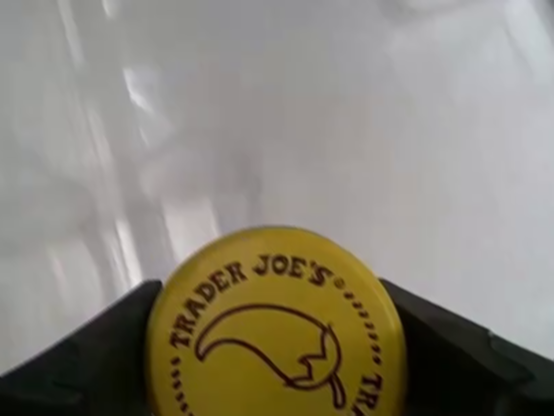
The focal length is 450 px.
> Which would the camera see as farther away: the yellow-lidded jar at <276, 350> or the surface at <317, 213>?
surface at <317, 213>
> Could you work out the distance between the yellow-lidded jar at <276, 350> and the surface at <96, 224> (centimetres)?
32.3
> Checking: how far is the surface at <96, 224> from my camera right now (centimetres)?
36.8
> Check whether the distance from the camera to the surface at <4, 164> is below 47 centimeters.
yes
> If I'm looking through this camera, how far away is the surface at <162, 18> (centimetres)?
41.6
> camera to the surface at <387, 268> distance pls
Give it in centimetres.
38.5
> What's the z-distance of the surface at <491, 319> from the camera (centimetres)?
38.4
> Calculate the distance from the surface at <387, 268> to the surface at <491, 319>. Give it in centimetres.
9.3
